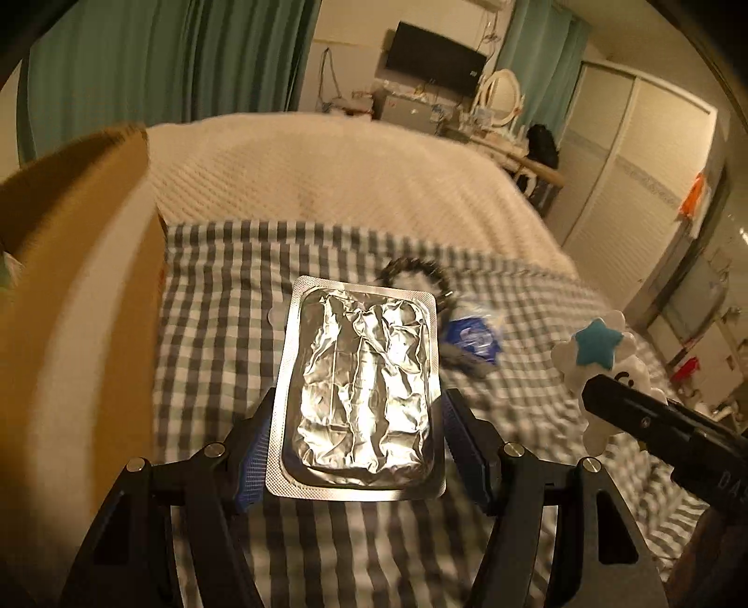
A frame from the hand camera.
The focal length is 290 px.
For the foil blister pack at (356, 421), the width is 2.3 inches.
